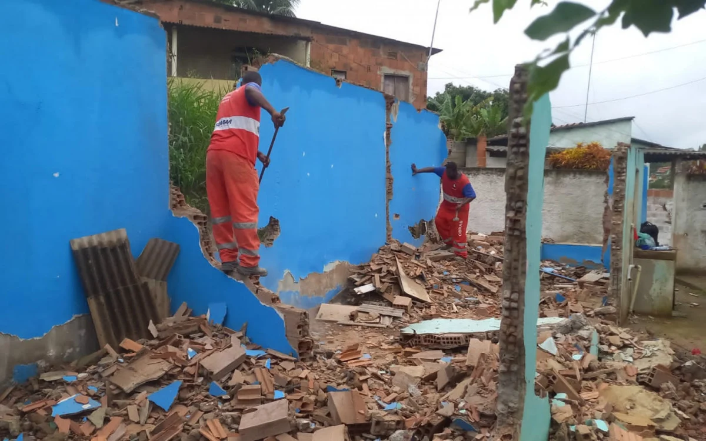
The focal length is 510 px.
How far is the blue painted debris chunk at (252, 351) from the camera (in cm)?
444.5
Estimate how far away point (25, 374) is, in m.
3.689
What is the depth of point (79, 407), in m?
3.498
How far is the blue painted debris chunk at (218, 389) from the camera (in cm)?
386.1
